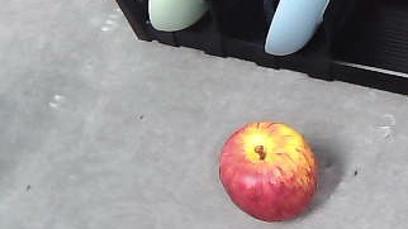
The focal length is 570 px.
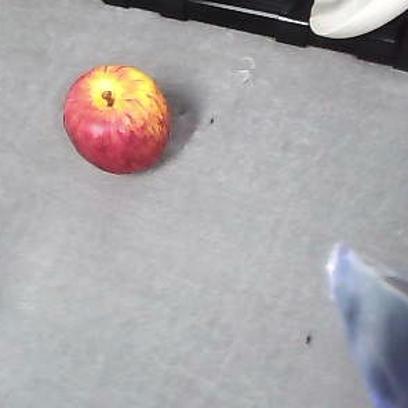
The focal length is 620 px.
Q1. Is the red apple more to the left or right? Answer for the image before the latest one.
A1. right

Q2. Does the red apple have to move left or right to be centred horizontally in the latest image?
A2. right

